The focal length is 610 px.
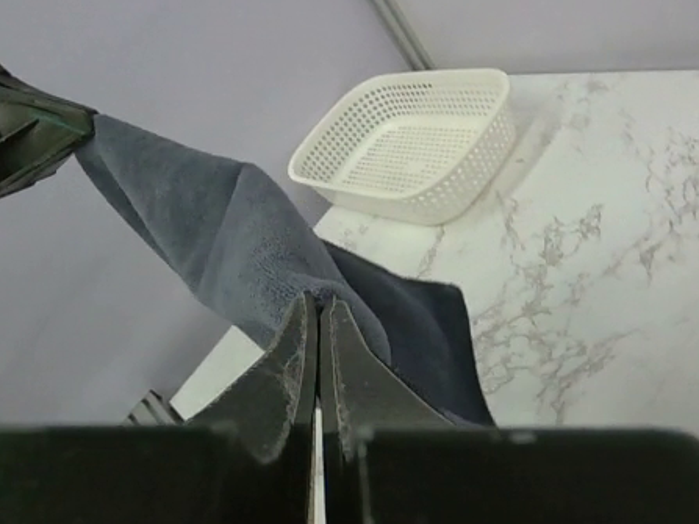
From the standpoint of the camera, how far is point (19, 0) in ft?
2.39

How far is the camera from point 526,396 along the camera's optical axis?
1.917ft

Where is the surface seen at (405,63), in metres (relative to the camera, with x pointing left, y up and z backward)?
(-0.102, 0.362, -1.096)

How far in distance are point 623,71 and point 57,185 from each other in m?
0.77

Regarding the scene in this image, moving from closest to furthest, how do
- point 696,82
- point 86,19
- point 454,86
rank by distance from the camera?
point 696,82
point 86,19
point 454,86

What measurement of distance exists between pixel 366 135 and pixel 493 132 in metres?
0.33

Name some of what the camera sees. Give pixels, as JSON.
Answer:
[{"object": "towel", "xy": [224, 233]}]

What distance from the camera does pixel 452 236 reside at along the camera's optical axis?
78.3 cm

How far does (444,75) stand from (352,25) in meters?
0.23

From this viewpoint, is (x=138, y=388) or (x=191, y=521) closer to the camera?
(x=191, y=521)

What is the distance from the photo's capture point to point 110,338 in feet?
2.95

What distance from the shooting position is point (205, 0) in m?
0.86

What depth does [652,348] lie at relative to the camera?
543 millimetres

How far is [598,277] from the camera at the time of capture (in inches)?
24.41

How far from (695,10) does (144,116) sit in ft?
2.33

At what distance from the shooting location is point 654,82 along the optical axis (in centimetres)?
75.1

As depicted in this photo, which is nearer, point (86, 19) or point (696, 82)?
point (696, 82)

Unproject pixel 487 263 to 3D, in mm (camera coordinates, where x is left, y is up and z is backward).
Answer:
(-160, -1, -719)
